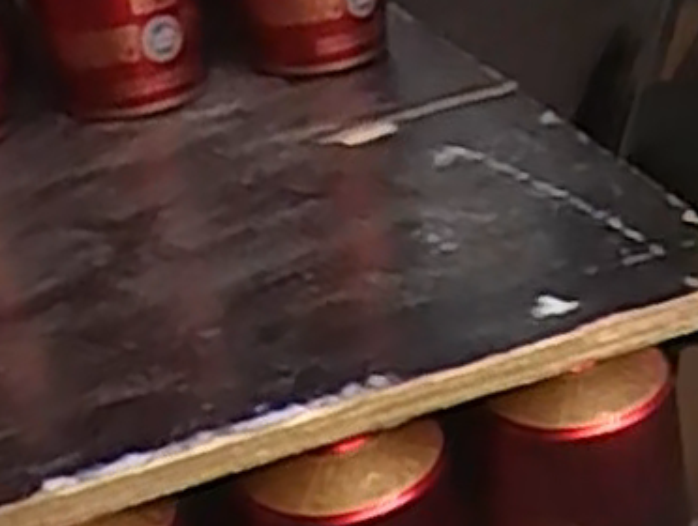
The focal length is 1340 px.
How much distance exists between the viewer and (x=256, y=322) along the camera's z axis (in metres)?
0.499

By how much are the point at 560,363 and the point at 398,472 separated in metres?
0.073

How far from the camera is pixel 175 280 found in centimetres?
53.8

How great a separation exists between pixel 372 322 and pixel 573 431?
0.292 feet

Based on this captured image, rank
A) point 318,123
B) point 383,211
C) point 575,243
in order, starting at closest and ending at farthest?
point 575,243
point 383,211
point 318,123

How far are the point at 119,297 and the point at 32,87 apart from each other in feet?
0.833

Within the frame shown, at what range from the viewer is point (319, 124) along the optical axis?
666 mm

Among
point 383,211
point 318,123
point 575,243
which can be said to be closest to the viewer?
point 575,243

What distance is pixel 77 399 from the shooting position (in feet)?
1.540

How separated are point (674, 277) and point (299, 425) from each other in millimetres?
147

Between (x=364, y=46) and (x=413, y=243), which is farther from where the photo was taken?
(x=364, y=46)

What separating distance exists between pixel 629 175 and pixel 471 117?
112 millimetres

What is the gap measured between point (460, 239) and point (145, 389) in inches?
5.47

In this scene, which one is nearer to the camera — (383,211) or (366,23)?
(383,211)

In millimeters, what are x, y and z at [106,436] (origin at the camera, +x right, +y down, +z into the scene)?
(-76, 55, 438)

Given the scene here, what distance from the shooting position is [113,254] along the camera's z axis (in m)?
0.564

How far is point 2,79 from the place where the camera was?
0.734 metres

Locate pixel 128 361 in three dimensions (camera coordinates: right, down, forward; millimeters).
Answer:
(-77, 35, 485)

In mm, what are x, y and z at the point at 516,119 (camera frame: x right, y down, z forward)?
(80, -68, 632)

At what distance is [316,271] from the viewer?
53.7 cm

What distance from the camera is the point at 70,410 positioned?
1.519 feet

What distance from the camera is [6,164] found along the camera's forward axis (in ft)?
2.252

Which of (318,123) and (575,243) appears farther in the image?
(318,123)
